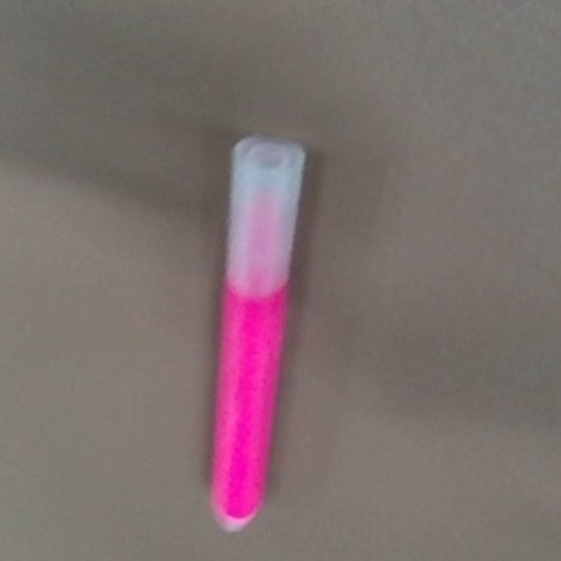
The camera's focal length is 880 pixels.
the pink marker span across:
1.6 cm
